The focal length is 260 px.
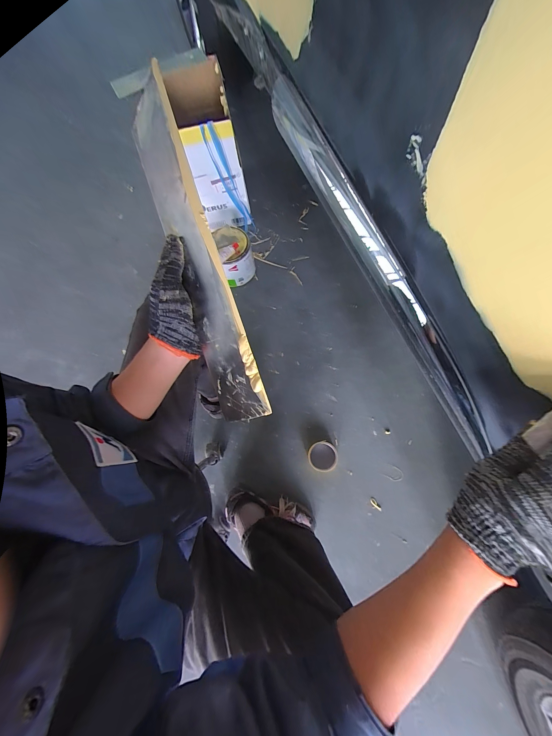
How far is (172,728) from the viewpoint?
179 mm

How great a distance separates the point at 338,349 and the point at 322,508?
50.1 cm

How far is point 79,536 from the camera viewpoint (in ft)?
0.65

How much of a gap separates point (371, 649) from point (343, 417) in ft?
1.98

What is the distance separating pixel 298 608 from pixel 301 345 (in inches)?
26.68

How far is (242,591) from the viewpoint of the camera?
441 mm

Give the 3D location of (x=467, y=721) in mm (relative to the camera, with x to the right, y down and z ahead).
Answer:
(445, 824, 606)

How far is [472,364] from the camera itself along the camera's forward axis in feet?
1.15

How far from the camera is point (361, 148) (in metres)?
0.40

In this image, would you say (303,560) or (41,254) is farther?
(41,254)

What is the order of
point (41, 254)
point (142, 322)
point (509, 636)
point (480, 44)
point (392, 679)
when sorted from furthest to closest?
point (41, 254) > point (509, 636) > point (142, 322) > point (392, 679) > point (480, 44)

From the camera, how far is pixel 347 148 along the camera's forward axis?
42.2 cm

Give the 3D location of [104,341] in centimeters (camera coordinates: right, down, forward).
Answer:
(-64.2, -9.8, 97.6)

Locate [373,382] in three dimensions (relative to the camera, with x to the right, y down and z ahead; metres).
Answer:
(0.323, 0.047, 0.864)

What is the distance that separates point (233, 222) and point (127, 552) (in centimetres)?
113.2

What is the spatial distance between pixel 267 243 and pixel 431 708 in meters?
1.44

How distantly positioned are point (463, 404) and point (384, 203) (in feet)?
1.12

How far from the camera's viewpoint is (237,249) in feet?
2.94

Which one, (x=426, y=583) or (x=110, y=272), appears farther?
(x=110, y=272)

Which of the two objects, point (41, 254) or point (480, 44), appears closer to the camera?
point (480, 44)

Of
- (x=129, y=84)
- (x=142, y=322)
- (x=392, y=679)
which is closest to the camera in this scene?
(x=392, y=679)

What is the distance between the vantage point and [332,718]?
9.02 inches

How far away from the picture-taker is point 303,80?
1.672 ft
